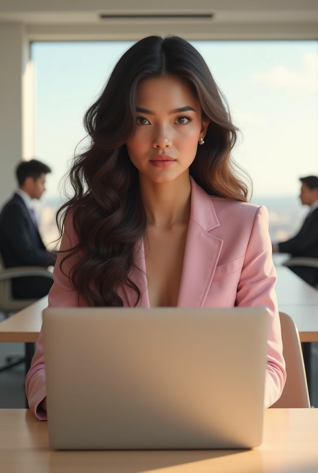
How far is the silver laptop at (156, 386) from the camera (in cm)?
88.7
